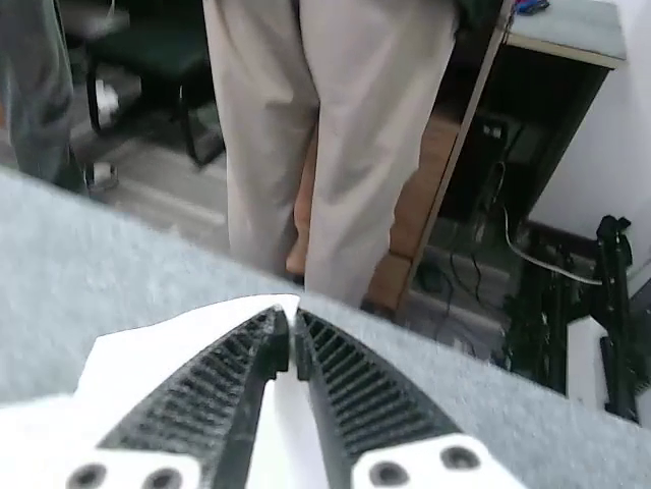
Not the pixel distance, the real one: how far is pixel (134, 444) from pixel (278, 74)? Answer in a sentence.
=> From pixel (134, 444) to pixel (278, 74) it is 54.6 cm.
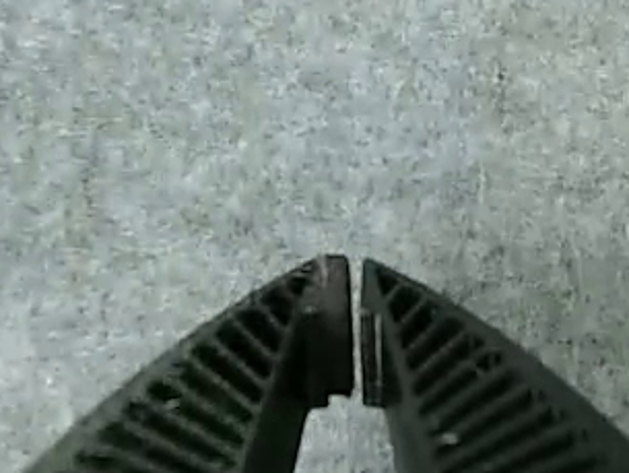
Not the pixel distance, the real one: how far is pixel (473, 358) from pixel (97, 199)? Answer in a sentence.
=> From pixel (473, 358) to pixel (97, 199) it is 9.0 cm.
